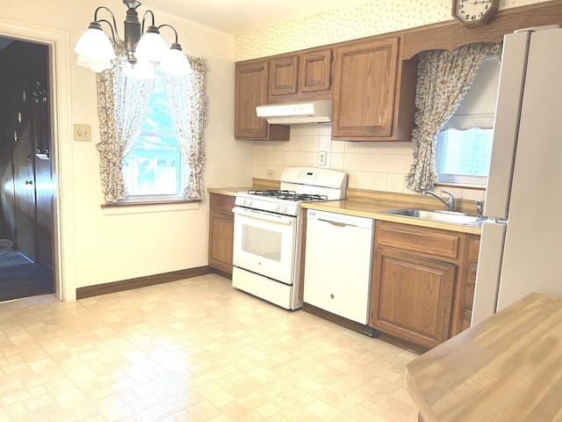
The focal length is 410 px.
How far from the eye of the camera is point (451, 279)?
7.89 feet

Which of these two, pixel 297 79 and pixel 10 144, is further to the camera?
pixel 10 144

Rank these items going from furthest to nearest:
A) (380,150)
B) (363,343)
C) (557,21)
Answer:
(380,150), (363,343), (557,21)

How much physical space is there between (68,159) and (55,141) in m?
0.16

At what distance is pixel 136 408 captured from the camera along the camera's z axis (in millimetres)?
1969

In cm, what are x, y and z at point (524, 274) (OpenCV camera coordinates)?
(82, 22, 140)

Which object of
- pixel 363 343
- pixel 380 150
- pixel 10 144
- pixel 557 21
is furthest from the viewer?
pixel 10 144

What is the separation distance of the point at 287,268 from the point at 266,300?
41 cm

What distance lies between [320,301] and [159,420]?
4.99 ft

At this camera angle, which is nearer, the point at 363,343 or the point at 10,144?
the point at 363,343

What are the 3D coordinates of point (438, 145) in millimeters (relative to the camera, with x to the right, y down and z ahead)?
(1193, -495, 3131)

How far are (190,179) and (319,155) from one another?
1.25 metres

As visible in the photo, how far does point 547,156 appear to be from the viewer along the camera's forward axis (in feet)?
4.33

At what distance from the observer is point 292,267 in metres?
3.25

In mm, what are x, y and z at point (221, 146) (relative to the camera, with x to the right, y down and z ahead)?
(-602, -655, 4199)

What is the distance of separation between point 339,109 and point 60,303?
2.68 meters

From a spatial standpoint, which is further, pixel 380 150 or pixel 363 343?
pixel 380 150

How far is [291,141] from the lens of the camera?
4.07m

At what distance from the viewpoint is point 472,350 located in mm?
906

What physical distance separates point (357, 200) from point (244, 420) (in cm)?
210

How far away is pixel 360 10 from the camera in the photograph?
3.15 m

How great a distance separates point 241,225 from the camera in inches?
144

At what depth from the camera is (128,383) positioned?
7.14 ft
